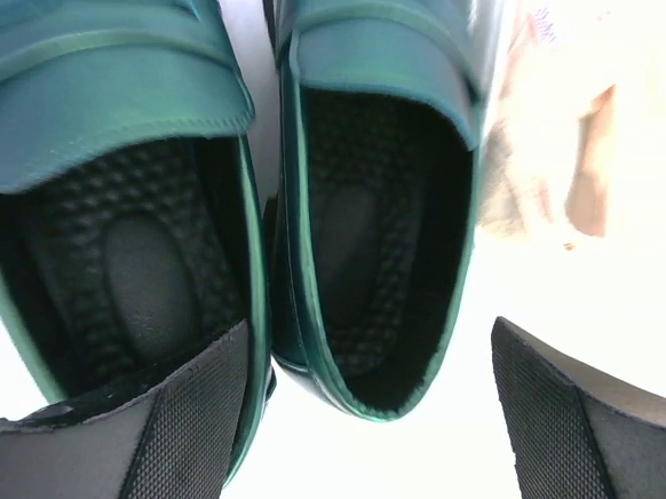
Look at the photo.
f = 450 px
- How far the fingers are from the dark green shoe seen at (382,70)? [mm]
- 84 mm
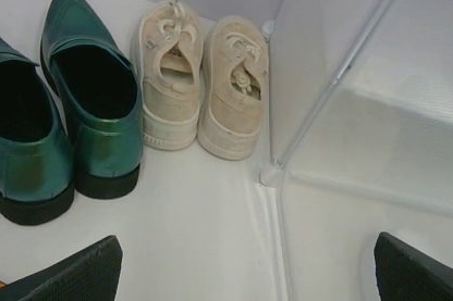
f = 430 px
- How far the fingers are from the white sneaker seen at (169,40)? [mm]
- 428 mm
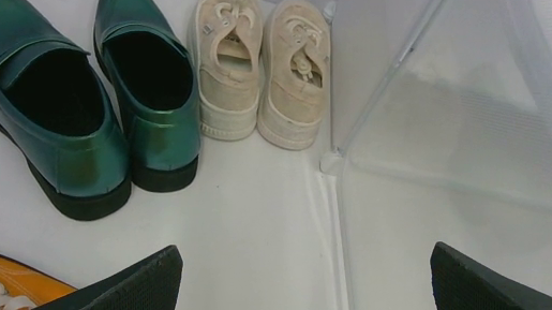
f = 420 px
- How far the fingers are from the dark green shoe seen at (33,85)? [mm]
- 367 mm
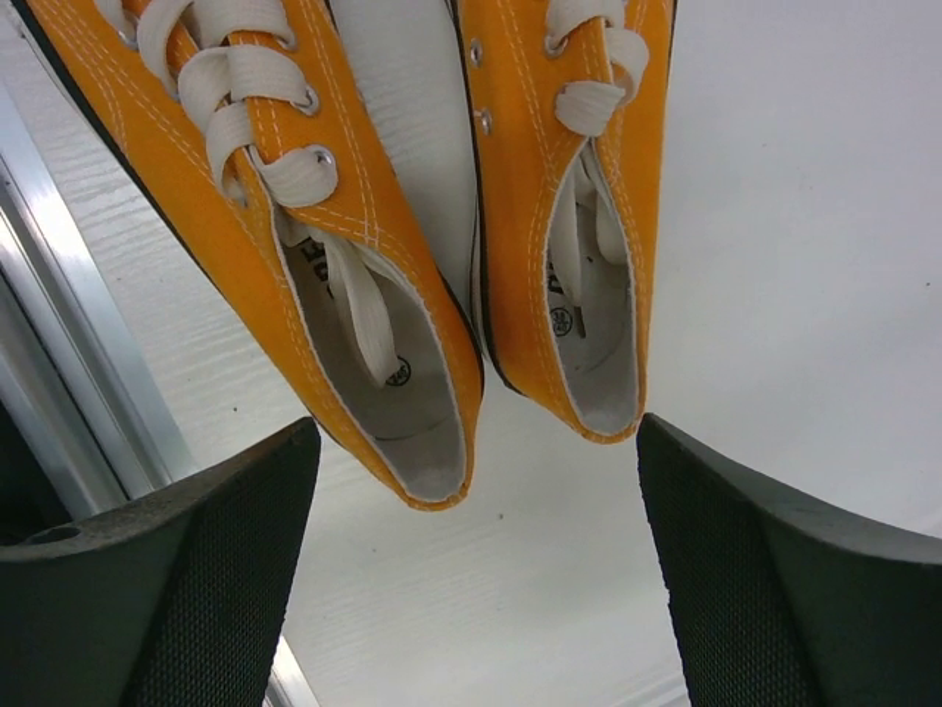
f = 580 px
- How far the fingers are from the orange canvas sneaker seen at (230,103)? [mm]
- 103 mm
